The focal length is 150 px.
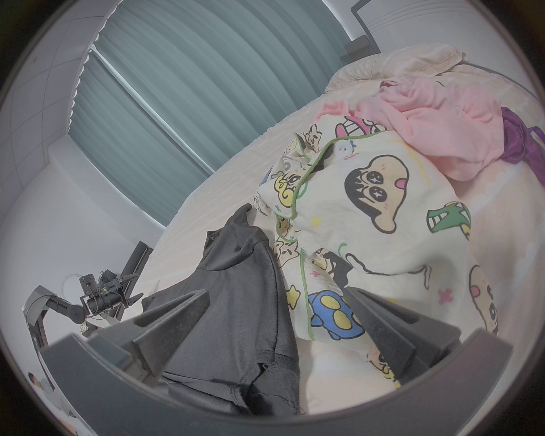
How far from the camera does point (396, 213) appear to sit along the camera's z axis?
0.216 ft

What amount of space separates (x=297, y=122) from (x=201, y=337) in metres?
0.720

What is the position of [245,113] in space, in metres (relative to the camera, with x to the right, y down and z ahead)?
(-0.237, -0.935, 1.127)

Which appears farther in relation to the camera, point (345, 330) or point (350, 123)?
point (350, 123)

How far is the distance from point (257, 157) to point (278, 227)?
1.565 feet

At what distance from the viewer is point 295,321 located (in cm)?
10.6

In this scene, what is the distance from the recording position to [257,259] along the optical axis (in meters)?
0.180

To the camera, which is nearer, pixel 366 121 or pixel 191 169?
pixel 366 121

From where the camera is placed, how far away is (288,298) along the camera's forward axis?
128 millimetres

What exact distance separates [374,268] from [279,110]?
4.671ft

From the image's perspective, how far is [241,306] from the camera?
0.158 metres

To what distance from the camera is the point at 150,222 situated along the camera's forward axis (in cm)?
202.3

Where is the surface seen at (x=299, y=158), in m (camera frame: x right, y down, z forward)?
(0.029, -0.063, 0.147)

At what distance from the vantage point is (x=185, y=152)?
4.536 ft

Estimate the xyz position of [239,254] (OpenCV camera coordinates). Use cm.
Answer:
(-4.5, 5.1, 20.1)

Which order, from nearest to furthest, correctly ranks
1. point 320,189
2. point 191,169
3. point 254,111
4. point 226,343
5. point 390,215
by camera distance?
point 390,215, point 320,189, point 226,343, point 254,111, point 191,169

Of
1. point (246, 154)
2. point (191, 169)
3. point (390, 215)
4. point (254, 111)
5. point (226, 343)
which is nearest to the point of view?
point (390, 215)

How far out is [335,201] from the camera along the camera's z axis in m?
0.085

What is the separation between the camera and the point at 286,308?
0.381ft

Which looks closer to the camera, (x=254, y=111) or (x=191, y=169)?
(x=254, y=111)

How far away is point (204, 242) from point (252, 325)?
0.287m

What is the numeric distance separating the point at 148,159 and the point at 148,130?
0.368 meters

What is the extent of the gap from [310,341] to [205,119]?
161.7 cm
